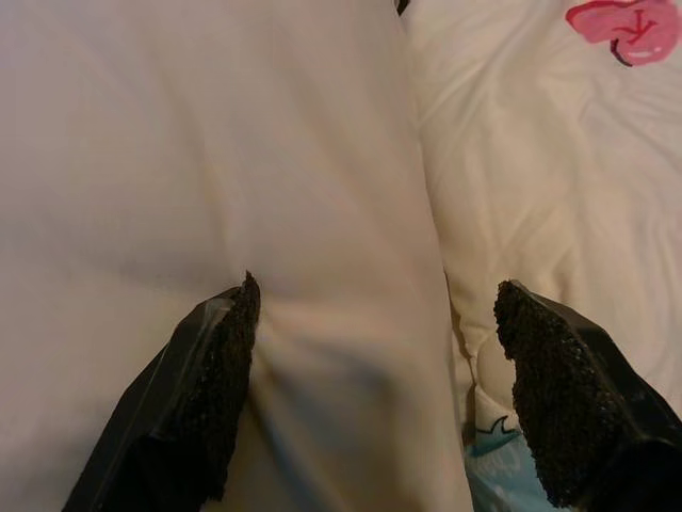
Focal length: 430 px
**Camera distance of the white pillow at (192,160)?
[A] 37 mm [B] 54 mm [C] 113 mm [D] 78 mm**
[C]

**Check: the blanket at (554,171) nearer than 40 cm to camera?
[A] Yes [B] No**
[A]

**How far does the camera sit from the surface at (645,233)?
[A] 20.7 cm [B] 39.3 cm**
[A]

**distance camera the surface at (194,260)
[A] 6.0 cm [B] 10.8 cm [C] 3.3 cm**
[B]

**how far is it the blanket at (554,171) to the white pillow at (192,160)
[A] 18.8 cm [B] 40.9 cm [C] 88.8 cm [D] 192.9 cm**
[A]

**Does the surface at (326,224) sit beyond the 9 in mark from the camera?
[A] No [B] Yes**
[A]

